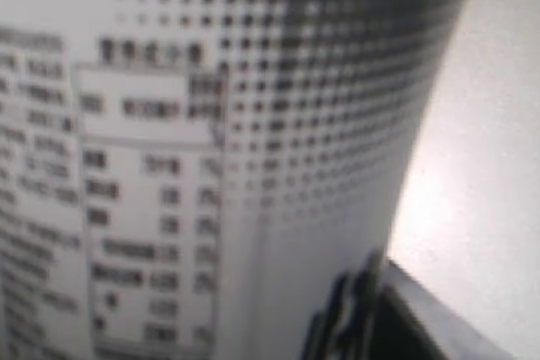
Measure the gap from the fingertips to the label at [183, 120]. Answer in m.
It's 0.063m.
